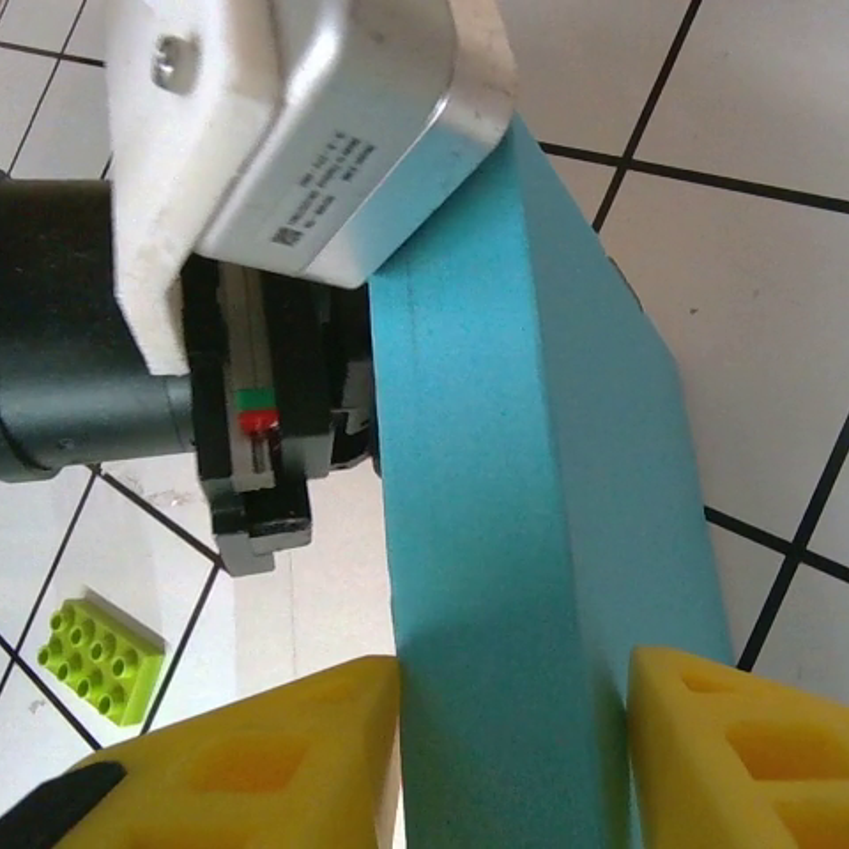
From the hand's current position, the green brick at <112, 664> is to the left.
Moving straight along its axis, the tool tip reaches the level of the green brick at <112, 664> after 147 millimeters.
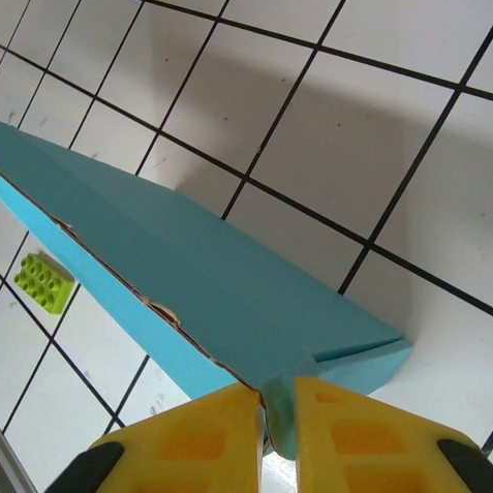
From the hand's current position, the green brick at <42, 278> is to the left.
Moving straight along its axis, the tool tip reaches the level of the green brick at <42, 278> after 236 millimeters.
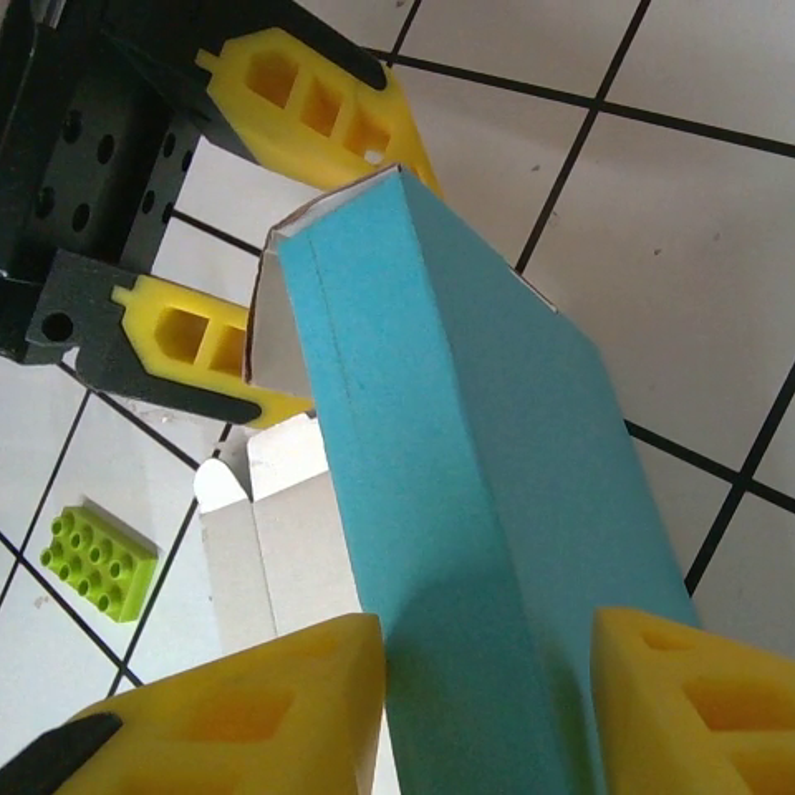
From the hand's current position, the green brick at <93, 555> is to the left.
Moving straight along its axis, the tool tip reaches the level of the green brick at <93, 555> after 172 millimeters.
